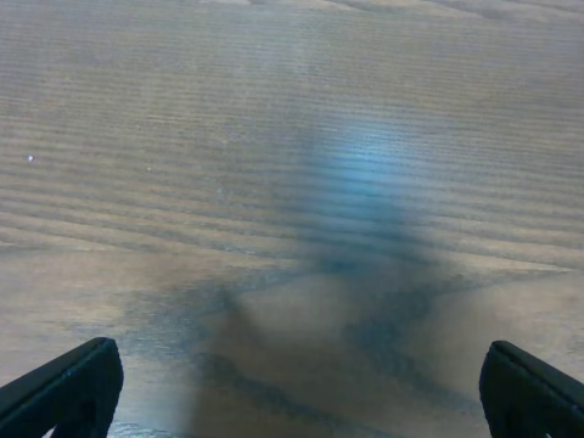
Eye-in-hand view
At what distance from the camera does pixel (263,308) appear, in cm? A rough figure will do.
It's about 18cm away.

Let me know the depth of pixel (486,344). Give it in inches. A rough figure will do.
I'd say 7in.

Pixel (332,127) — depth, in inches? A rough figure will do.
Approximately 9in.

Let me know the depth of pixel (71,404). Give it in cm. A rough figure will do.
I'd estimate 8cm.

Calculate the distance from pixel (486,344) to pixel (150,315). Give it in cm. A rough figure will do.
Looks like 15cm.

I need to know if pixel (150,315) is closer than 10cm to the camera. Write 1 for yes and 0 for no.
0

